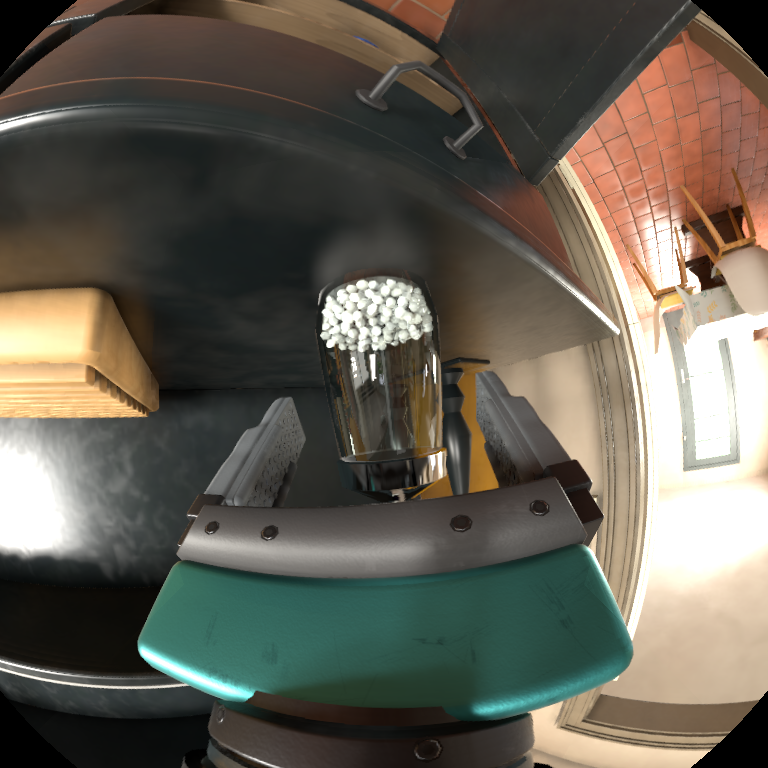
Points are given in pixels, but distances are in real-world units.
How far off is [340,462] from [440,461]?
47 mm

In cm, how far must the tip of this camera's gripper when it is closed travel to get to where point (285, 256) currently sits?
8.8

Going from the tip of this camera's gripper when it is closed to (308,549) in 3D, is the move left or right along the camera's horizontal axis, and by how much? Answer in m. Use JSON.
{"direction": "left", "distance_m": 0.017}

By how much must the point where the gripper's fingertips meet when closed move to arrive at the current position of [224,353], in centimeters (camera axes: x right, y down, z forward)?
(-13.4, -3.8, 7.0)

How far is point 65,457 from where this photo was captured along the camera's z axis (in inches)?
8.47

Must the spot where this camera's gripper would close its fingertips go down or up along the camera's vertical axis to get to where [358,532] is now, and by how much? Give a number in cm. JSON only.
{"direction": "down", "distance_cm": 1.9}

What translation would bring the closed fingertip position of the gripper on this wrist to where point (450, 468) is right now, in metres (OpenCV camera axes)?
(0.088, 0.100, 0.226)

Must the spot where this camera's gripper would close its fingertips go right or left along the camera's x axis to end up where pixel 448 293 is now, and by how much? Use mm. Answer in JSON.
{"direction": "right", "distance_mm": 37}

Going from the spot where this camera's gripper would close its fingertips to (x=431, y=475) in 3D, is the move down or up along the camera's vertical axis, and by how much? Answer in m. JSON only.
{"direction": "down", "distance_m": 0.027}

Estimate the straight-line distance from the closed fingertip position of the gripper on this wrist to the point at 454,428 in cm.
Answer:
24.7

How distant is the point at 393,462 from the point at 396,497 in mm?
21

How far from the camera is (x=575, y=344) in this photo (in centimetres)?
34.4

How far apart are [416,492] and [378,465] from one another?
25mm

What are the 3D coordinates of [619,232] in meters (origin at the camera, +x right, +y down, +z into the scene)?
(1.602, -1.031, 1.375)

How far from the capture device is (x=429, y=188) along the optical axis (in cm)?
8.3

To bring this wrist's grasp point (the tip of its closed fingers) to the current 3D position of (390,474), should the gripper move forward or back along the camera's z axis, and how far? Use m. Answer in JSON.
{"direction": "back", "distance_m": 0.034}

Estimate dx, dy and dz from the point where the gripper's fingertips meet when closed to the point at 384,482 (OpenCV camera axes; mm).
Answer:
(0, 28, -34)

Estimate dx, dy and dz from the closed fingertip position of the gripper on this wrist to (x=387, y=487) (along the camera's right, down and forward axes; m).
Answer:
(0.001, 0.031, -0.034)

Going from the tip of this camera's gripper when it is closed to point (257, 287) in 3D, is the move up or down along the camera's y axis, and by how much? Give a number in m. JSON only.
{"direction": "up", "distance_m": 0.060}

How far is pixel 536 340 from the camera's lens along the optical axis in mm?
304
